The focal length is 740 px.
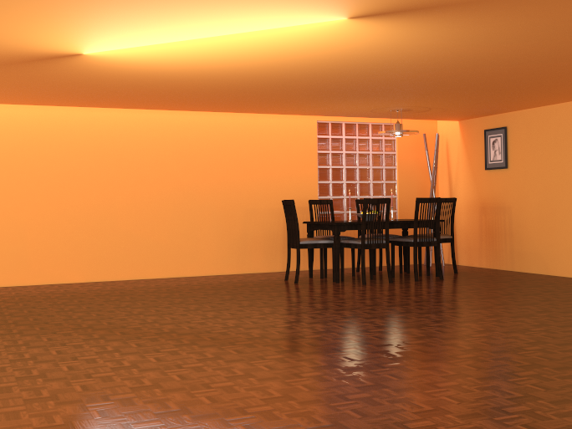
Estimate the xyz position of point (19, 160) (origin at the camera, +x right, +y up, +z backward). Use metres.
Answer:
(-2.60, 0.53, -7.20)

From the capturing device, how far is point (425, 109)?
7.69 m

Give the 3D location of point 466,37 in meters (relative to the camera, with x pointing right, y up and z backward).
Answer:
(1.05, 1.03, -4.30)

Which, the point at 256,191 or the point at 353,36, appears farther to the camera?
the point at 256,191

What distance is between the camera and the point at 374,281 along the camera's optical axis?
719 centimetres

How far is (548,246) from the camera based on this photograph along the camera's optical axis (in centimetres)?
756

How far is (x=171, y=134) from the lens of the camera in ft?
25.7

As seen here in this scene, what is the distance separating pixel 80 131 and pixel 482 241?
4579 mm

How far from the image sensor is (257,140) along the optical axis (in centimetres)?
822

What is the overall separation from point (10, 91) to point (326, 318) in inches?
127

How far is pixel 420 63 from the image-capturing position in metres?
5.08

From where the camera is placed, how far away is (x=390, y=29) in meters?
4.08

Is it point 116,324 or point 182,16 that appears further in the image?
point 116,324

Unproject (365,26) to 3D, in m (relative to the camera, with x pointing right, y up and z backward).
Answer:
(0.43, 1.02, -3.99)

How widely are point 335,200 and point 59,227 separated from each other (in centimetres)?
312

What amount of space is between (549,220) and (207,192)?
3549 mm

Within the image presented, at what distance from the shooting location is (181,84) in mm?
5787

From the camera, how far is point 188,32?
13.3 feet

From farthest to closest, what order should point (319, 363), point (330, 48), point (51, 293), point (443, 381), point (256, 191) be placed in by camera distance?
point (256, 191) → point (51, 293) → point (330, 48) → point (319, 363) → point (443, 381)

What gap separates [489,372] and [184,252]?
16.4 feet

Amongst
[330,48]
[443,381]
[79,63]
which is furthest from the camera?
[79,63]

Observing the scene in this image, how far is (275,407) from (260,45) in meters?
2.39

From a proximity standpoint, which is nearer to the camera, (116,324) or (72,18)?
(72,18)
